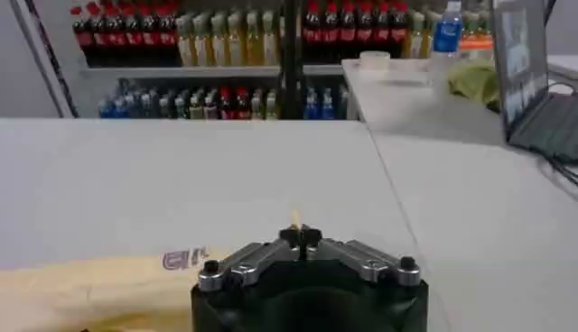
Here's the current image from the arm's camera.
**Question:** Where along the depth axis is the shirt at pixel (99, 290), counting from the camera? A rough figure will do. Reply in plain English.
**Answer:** Approximately 27 cm.

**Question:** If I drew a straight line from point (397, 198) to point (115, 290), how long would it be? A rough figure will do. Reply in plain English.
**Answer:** Estimated: 34 cm.

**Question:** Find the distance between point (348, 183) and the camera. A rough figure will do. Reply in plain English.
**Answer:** It's 43 cm away.

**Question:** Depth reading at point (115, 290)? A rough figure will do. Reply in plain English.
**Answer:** It's about 27 cm away.

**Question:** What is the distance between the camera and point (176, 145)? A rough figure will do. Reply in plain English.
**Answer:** It's about 53 cm away.

